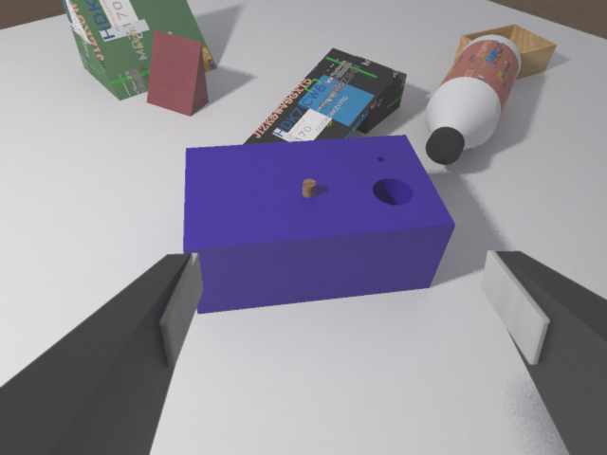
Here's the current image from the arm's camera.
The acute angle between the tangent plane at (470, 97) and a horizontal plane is 29 deg.
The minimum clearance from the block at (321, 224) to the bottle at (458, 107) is 4.6 cm.
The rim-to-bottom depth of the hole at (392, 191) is 2.0 cm.
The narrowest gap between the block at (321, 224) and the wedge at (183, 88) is 14.4 cm.
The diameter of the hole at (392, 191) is 2.6 cm.
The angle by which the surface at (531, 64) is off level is 90 deg.
